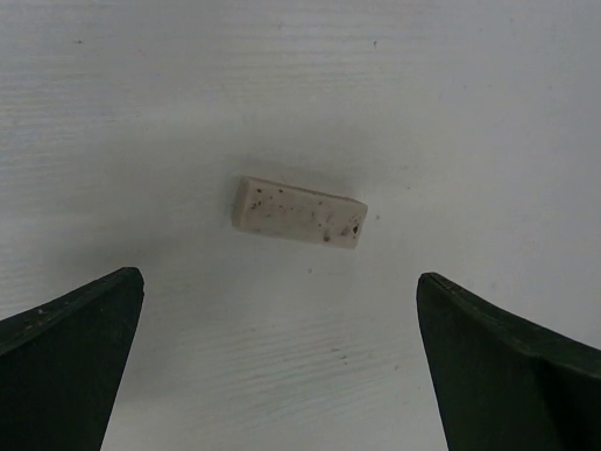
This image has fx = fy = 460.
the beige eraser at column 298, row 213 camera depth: 18 centimetres.
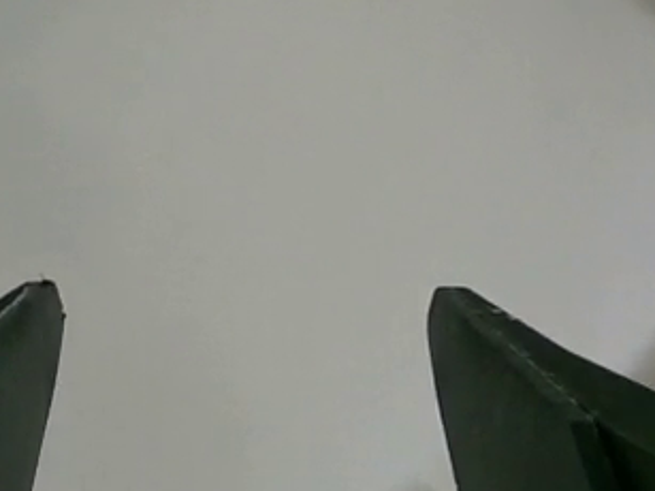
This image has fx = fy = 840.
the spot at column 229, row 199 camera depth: 50 centimetres.
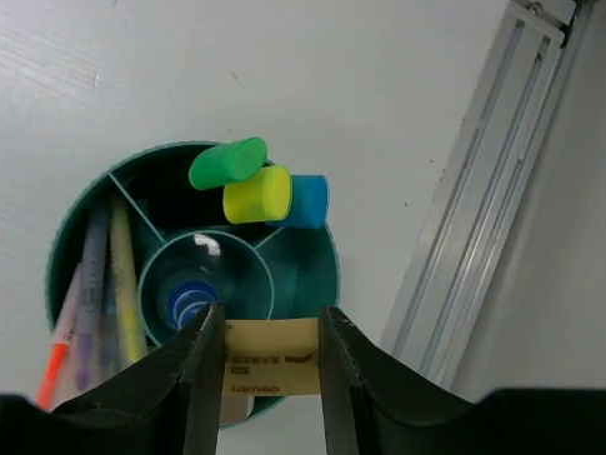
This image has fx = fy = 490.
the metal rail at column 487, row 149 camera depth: 43 centimetres.
